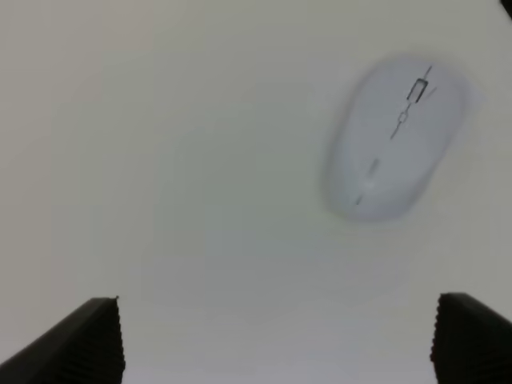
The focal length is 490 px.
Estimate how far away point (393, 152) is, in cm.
30.8
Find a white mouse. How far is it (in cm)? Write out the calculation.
Location: (410, 106)
Edges: (347, 215), (435, 62)
Span in the image = √((435 - 347)² + (215 - 62)²) = 177 px
Physical span ≈ 11.1 cm
Distance from the camera = focal length × physical span / span in the image = 490 × 11.1 / 177 = 30.7 cm
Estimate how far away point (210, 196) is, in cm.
33.3
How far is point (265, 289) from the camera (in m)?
0.320
